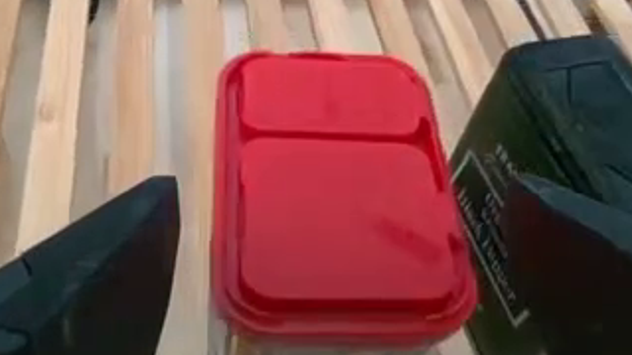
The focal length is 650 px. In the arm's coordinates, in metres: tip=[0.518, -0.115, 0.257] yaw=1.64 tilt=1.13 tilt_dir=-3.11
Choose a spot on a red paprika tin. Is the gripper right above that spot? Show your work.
Red paprika tin: pixel (336, 237)
Where the gripper would land: (343, 234)
Gap right in the image ≈ -0.001 m
Gap up in the image ≈ 0.000 m
Image right, in the arm's axes = (cos(yaw), sin(yaw)) = (cos(1.64), sin(1.64)) = (-0.069, 0.998)
Image up, in the arm's axes = (-sin(yaw), cos(yaw)) = (-0.998, -0.069)
Move = gap right × image right + gap up × image up = -0.001 × (-0.069, 0.998) + 0.000 × (-0.998, -0.069) = (0.000, -0.001) m
New position = tip + move = (0.518, -0.115) + (0.000, -0.001) = (0.518, -0.116) m
Length of the move = √(0.000² + (-0.001)²) = 0.001 m
Lined up (within 0.02 m)? 0.001 < 0.02, so yes
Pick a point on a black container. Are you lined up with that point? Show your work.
Black container: pixel (627, 131)
Where the gripper would land: (343, 234)
Gap right in the image ≈ 0.061 m
Gap up in the image ≈ 0.027 m
Image right, in the arm's axes = (cos(yaw), sin(yaw)) = (cos(1.64), sin(1.64)) = (-0.069, 0.998)
Image up, in the arm's axes = (-sin(yaw), cos(yaw)) = (-0.998, -0.069)
Move = gap right × image right + gap up × image up = 0.061 × (-0.069, 0.998) + 0.027 × (-0.998, -0.069) = (-0.031, 0.059) m
New position = tip + move = (0.518, -0.115) + (-0.031, 0.059) = (0.487, -0.056) m
Length of the move = √((-0.031)² + 0.059²) = 0.067 m
Lined up (within 0.02 m)? 0.067 ≥ 0.02, so no
